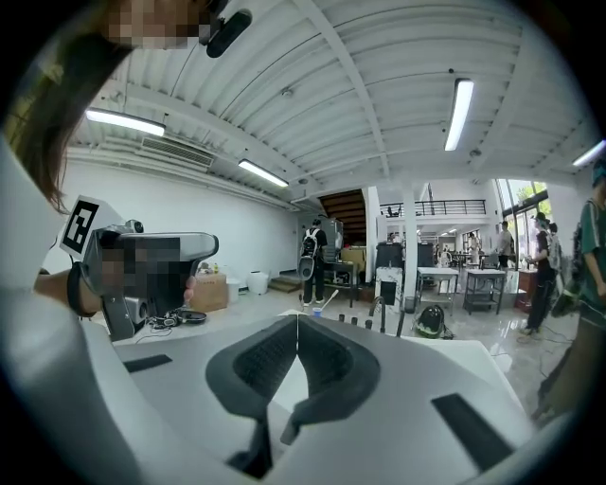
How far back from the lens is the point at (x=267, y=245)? 415 centimeters or so.
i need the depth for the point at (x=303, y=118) Roughly 151 centimeters.
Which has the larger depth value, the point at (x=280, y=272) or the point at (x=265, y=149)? The more distant is the point at (x=280, y=272).
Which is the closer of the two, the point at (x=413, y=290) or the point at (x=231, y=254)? It looks like the point at (x=413, y=290) is nearer.
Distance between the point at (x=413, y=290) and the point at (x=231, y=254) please Approximately 396 centimeters.
